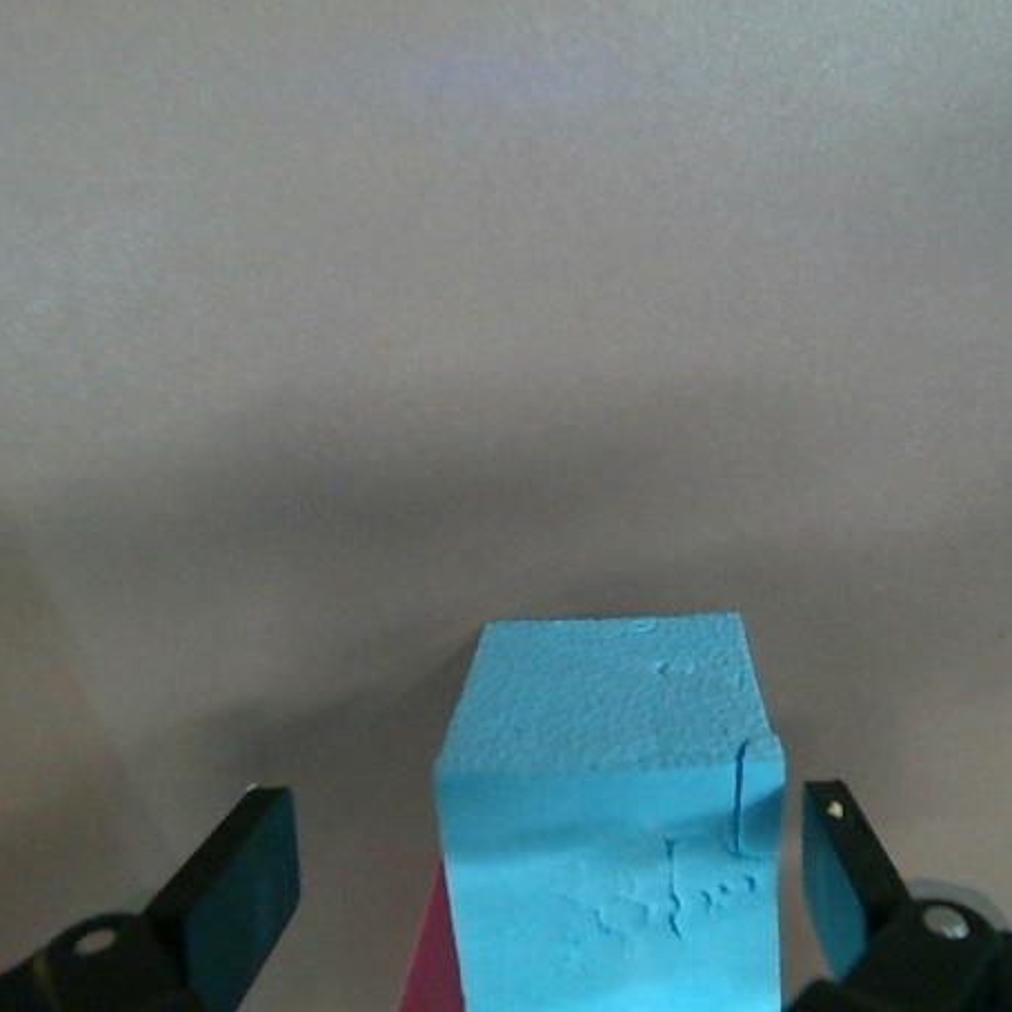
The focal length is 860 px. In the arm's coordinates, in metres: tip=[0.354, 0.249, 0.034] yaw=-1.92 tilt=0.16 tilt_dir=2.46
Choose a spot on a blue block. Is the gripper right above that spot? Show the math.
Blue block: at (610, 772)
Going straight down, the gripper lands at: (551, 795)
Gap right in the image ≈ 0.012 m
Gap up in the image ≈ 0.018 m
Image right, in the arm's axes = (cos(yaw), sin(yaw)) = (cos(-1.92), sin(-1.92)) = (-0.342, -0.940)
Image up, in the arm's axes = (-sin(yaw), cos(yaw)) = (0.940, -0.342)
Move = gap right × image right + gap up × image up = 0.012 × (-0.342, -0.940) + 0.018 × (0.940, -0.342) = (0.013, -0.017) m
Goal = tip + move = (0.354, 0.249) + (0.013, -0.017) = (0.367, 0.232) m
Distance to move = √(0.013² + (-0.017)²) = 0.021 m
Lined up (within 0.02 m)? 0.021 ≥ 0.02, so no
